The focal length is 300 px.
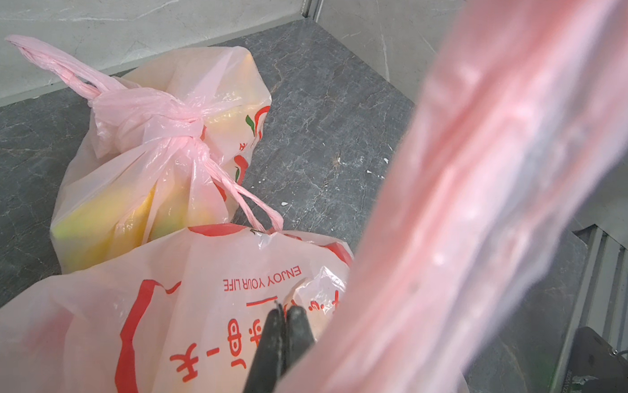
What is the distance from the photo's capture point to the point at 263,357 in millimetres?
76

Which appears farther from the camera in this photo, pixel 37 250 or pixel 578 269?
pixel 578 269

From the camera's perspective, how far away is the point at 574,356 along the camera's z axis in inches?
17.95

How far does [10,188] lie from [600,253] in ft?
2.908

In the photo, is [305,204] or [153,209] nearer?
[153,209]

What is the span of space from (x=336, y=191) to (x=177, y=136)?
26.7cm

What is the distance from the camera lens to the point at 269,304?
0.179 meters

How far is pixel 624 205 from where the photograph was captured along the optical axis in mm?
568

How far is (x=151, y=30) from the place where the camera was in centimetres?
47.5

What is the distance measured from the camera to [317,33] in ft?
2.227

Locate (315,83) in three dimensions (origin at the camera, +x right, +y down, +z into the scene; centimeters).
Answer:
(0.2, -21.4, 58.4)

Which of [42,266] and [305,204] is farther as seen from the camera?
[305,204]

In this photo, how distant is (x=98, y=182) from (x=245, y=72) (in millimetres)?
188

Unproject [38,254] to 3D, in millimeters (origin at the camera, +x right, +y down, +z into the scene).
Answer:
(-296, 58, 304)

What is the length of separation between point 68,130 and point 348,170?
41.0 cm

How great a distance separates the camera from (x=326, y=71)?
61.5 cm

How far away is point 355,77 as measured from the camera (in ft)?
2.087

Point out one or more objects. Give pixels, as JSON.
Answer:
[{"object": "blurred pink strip", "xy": [486, 204]}]
